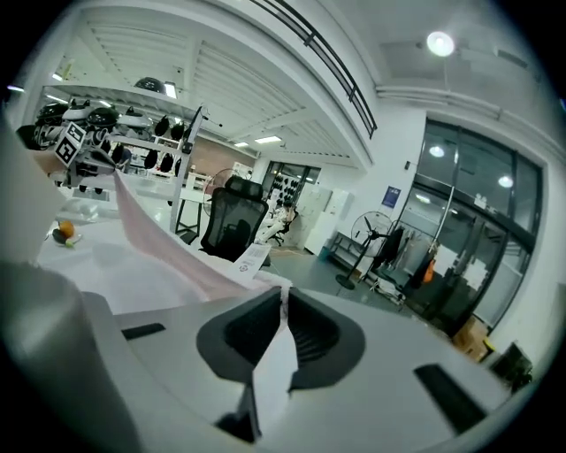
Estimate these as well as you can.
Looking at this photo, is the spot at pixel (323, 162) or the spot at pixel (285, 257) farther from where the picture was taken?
The spot at pixel (323, 162)
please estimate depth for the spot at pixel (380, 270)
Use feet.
8.3 ft
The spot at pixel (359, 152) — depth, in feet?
7.5 ft
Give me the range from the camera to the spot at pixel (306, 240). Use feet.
11.1 ft
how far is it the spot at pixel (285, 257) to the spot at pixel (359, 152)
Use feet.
8.5 ft
